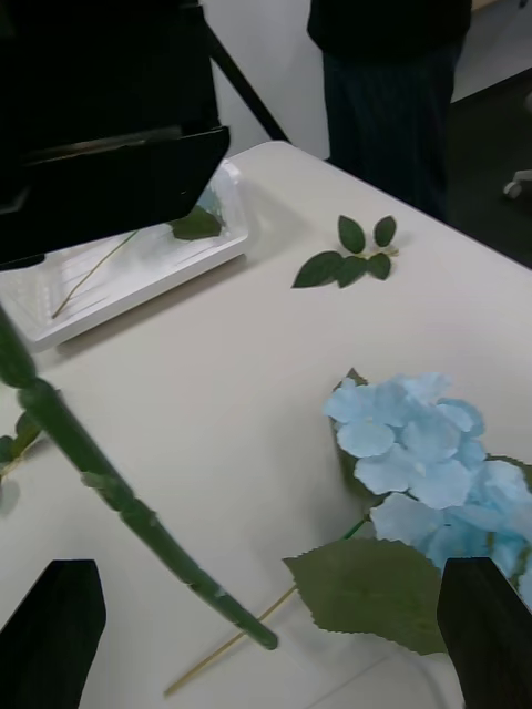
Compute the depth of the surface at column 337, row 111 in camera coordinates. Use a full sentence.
Measured from the camera, the surface at column 337, row 111 is 44.2 inches away.
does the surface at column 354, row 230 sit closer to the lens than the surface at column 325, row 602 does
No
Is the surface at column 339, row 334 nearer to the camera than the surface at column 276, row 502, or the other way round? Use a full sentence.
Out of the surface at column 276, row 502 and the surface at column 339, row 334, closest to the camera is the surface at column 276, row 502.
